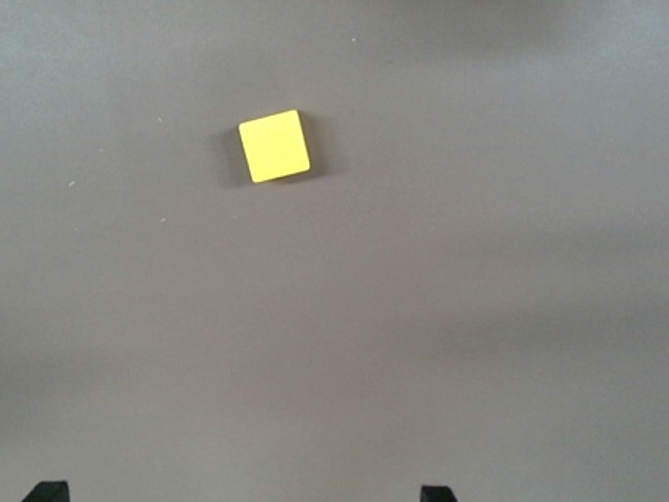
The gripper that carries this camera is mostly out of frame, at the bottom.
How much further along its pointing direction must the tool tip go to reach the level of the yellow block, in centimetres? about 34.5 cm
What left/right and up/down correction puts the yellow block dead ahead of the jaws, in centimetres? right by 0.1 cm, then up by 13.6 cm
